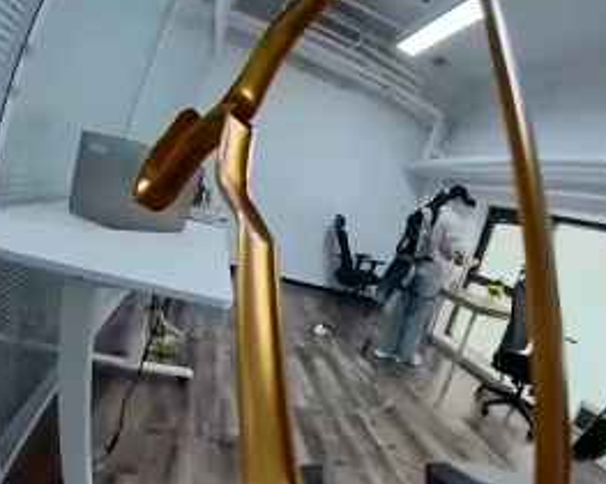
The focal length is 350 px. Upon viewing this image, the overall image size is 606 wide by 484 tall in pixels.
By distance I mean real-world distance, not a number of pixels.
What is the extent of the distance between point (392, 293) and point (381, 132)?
2.784m

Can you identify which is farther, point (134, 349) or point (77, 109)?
point (134, 349)

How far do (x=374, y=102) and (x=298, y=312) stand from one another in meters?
3.020

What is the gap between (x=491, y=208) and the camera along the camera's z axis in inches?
153.68

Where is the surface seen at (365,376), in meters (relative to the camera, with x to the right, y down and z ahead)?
(0.430, 0.971, 2.356)

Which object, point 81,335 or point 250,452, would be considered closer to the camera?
point 250,452

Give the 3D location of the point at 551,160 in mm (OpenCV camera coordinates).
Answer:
(2035, -761, 2461)

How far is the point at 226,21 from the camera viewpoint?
11.768 feet

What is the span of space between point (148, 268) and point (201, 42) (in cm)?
284.5

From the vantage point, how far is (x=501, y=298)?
2.865 metres

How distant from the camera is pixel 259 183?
4331 mm

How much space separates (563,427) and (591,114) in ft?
12.472

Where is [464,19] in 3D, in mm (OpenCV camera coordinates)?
(1163, -1785, 2351)

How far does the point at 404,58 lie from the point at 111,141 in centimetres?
409.2

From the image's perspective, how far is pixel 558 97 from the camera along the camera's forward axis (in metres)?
2.945

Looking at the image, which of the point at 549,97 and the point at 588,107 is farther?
the point at 549,97

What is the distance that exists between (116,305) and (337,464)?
74.07 inches

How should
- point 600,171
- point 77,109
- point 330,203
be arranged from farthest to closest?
point 330,203 → point 600,171 → point 77,109

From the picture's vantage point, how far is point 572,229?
9.278ft

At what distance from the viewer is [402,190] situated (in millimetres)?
4897

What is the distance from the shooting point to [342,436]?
1.562 meters

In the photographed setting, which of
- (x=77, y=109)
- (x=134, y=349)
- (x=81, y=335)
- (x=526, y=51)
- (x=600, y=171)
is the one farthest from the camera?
(x=526, y=51)

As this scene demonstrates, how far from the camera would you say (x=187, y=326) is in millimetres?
2438
